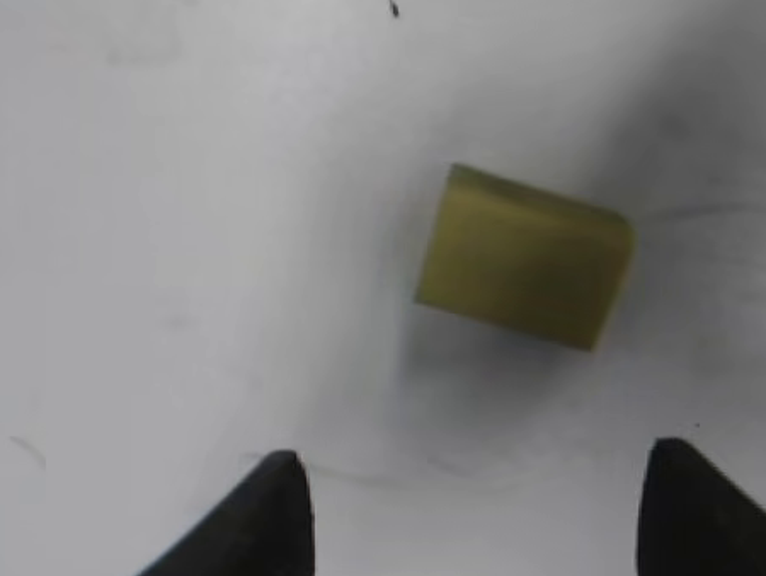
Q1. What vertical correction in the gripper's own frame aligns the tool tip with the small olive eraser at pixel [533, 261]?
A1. The gripper should go 1.2in up.

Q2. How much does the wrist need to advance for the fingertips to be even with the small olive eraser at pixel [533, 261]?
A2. Roughly 0.9in ahead of the tips.

